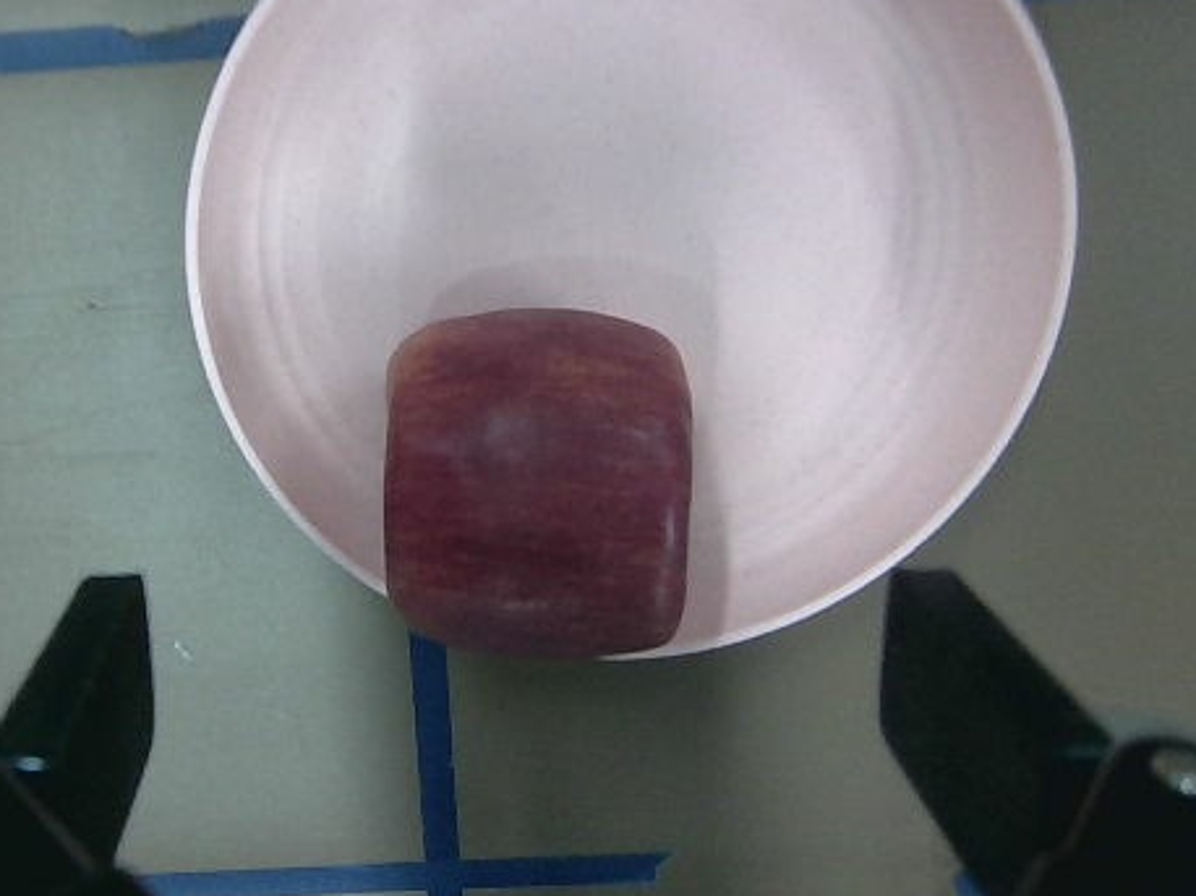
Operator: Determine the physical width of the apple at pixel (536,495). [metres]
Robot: 0.060 m
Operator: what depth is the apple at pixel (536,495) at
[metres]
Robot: 0.234 m
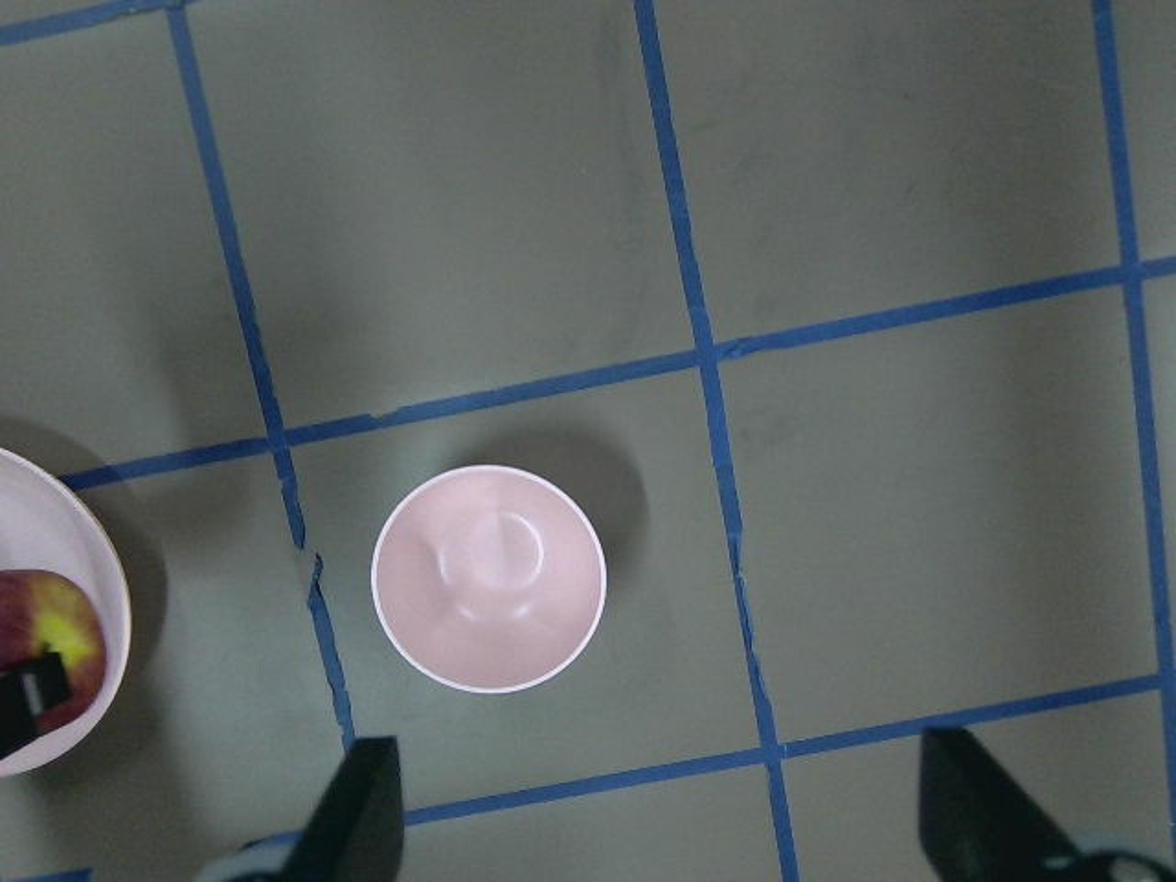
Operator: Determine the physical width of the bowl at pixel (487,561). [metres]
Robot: 0.119 m
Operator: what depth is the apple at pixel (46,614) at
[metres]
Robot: 0.390 m
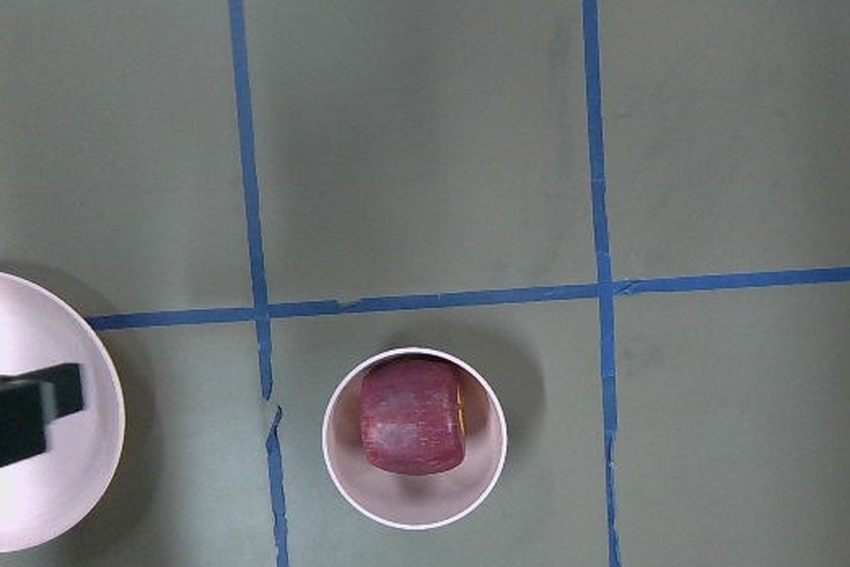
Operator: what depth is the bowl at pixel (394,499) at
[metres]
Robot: 0.514 m
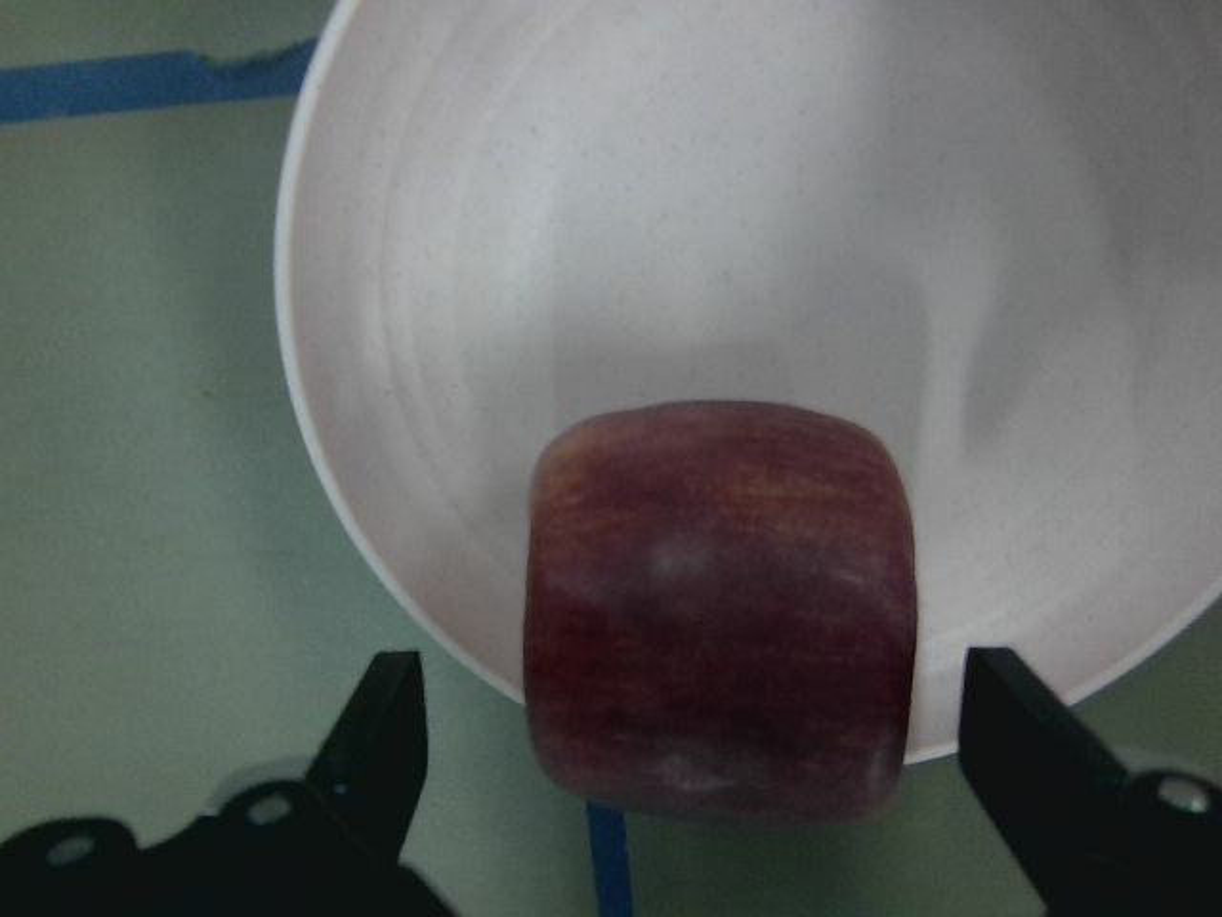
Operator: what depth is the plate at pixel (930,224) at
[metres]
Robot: 0.177 m
